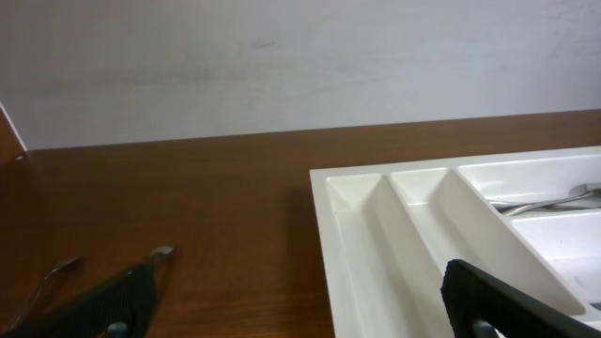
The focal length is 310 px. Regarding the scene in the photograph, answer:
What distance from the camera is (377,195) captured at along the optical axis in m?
0.377

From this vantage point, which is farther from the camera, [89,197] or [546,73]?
[546,73]

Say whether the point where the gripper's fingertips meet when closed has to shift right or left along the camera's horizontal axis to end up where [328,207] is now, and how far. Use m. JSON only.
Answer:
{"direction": "right", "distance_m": 0.028}

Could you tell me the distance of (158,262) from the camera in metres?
0.328

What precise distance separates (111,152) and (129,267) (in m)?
0.333

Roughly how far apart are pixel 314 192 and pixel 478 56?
0.448 m

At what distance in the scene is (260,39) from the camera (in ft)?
1.740

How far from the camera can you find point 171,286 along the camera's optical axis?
0.299 meters

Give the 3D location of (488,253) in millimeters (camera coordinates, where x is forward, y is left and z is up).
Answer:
(299, -185, -83)

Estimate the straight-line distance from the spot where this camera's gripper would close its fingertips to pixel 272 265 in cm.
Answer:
23.3

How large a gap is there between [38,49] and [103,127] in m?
0.157

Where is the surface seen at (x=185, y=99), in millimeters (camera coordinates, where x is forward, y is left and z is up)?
(570, 218, 131)

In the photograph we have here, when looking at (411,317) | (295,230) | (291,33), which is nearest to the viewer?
(411,317)

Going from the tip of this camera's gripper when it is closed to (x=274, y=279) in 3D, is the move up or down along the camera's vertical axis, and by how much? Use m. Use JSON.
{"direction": "down", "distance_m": 0.075}

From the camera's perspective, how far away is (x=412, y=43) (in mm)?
546

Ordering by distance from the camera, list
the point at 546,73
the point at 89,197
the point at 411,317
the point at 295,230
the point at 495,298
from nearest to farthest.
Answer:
the point at 495,298 < the point at 411,317 < the point at 295,230 < the point at 89,197 < the point at 546,73

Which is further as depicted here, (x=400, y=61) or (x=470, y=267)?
(x=400, y=61)

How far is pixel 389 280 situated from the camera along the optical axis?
0.295m

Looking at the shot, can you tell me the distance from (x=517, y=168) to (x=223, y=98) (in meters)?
0.479

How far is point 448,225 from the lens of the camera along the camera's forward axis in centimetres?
35.6

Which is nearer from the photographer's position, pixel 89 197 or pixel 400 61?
pixel 89 197

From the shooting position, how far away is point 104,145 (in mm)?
604

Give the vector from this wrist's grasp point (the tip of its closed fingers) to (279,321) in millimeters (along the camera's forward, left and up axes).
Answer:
(166, 18, -97)

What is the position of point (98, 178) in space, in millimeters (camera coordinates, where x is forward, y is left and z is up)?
(491, 331, -15)

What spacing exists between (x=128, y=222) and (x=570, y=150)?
1.895ft

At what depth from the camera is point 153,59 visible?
0.535 metres

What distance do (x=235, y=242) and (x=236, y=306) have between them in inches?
3.30
